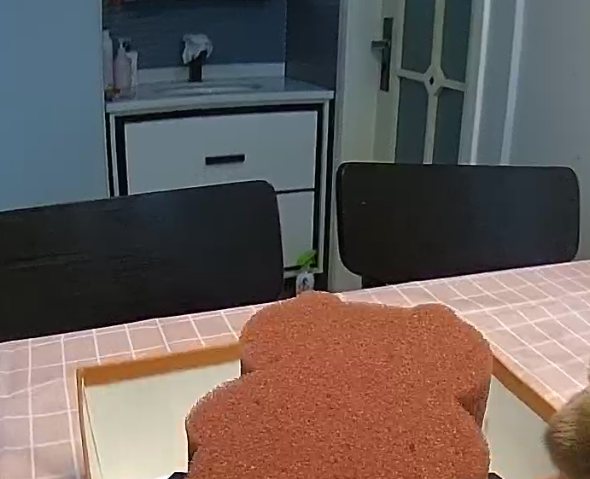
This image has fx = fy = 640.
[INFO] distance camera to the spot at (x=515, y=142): 1.38 m
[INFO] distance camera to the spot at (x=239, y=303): 0.82 m
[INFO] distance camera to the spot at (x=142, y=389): 0.44 m
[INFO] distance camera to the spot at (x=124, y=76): 2.30 m
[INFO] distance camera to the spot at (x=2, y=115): 1.75 m
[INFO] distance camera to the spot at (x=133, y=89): 2.32 m
